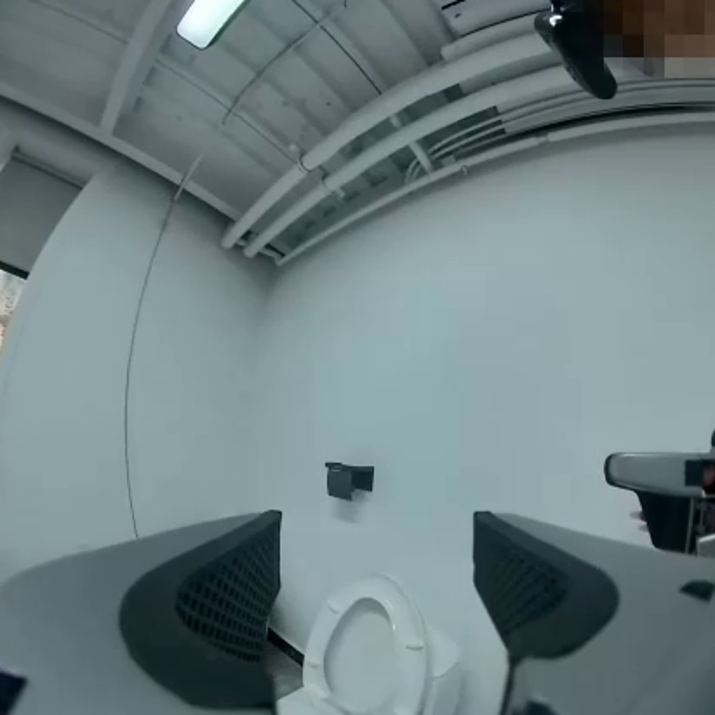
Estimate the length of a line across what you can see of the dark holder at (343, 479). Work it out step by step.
Physical size ~ 17.7 cm
Edge pixels: (327, 481), (373, 481)
Size in pixels = 373 - 327 = 46 px
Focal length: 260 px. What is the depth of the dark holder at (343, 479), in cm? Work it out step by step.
Distance = focal length * physical size / size in pixels = 260 * 17.7 / 46 = 100.0 cm
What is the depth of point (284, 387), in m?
1.523
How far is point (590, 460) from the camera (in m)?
0.598
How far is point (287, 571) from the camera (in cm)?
113.0
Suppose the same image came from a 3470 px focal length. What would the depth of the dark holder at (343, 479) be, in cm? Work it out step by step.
Distance = focal length * physical size / size in pixels = 3470 * 17.7 / 46 = 1335.2 cm
